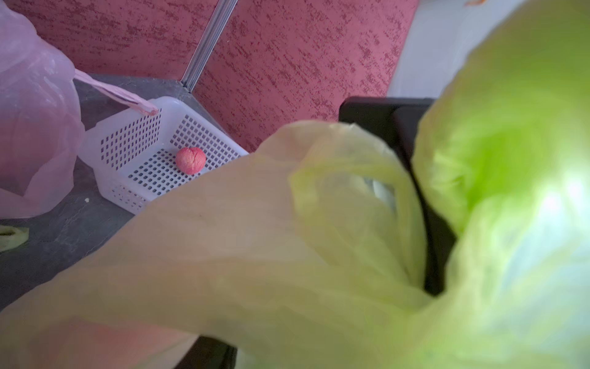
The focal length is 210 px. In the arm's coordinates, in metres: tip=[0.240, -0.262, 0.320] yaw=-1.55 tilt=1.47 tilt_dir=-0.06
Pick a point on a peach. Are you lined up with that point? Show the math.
Peach: pixel (190, 160)
Where the gripper would land, going straight down: below the image
Gap right in the image ≈ -0.094 m
Gap up in the image ≈ 0.359 m
Image right, in the arm's axes = (cos(yaw), sin(yaw)) = (cos(-1.55), sin(-1.55)) = (0.021, -1.000)
Image up, in the arm's axes = (-sin(yaw), cos(yaw)) = (1.000, 0.021)
Move = gap right × image right + gap up × image up = -0.094 × (0.021, -1.000) + 0.359 × (1.000, 0.021) = (0.357, 0.102) m
Goal = tip + move = (0.240, -0.262) + (0.357, 0.102) = (0.597, -0.160) m
Distance to move = √(0.357² + 0.102²) = 0.371 m
Lined up (within 0.02 m)? 0.371 ≥ 0.02, so no
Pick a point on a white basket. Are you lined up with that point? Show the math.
White basket: pixel (134, 134)
Where the gripper would land, going straight down: below the image
Gap right in the image ≈ -0.193 m
Gap up in the image ≈ 0.317 m
Image right, in the arm's axes = (cos(yaw), sin(yaw)) = (cos(-1.55), sin(-1.55)) = (0.021, -1.000)
Image up, in the arm's axes = (-sin(yaw), cos(yaw)) = (1.000, 0.021)
Move = gap right × image right + gap up × image up = -0.193 × (0.021, -1.000) + 0.317 × (1.000, 0.021) = (0.313, 0.200) m
Goal = tip + move = (0.240, -0.262) + (0.313, 0.200) = (0.553, -0.062) m
Distance to move = √(0.313² + 0.200²) = 0.371 m
Lined up (within 0.02 m)? 0.371 ≥ 0.02, so no
